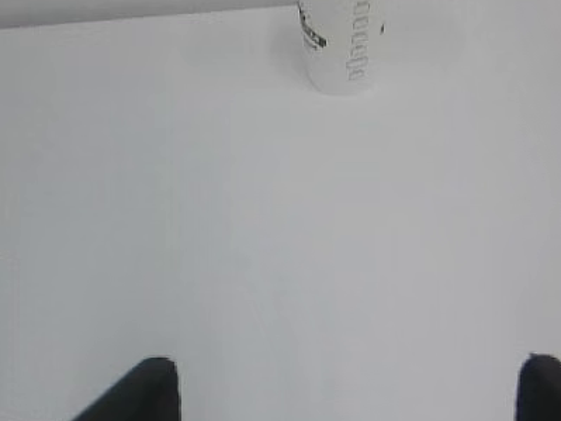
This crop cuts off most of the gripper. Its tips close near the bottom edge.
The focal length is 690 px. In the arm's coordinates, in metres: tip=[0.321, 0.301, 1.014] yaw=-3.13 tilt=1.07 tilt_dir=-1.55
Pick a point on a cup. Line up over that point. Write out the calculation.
Cup: at (343, 3)
Spot straight below the gripper: below the image
Offset right in the image ≈ 0.000 m
Offset up in the image ≈ 0.393 m
Image right, in the arm's axes = (cos(yaw), sin(yaw)) = (cos(-3.13), sin(-3.13)) = (-1.000, -0.012)
Image up, in the arm's axes = (-sin(yaw), cos(yaw)) = (0.012, -1.000)
Move = offset right × image right + offset up × image up = 0.000 × (-1.000, -0.012) + 0.393 × (0.012, -1.000) = (0.005, -0.393) m
Goal = tip + move = (0.321, 0.301) + (0.005, -0.393) = (0.326, -0.092) m
Distance to move = √(0.005² + (-0.393)²) = 0.393 m
Lined up before moving (within 0.02 m)? 0.393 ≥ 0.02, so no
